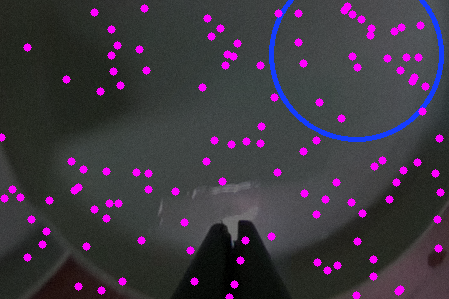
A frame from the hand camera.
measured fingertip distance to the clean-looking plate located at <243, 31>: 9.2 cm
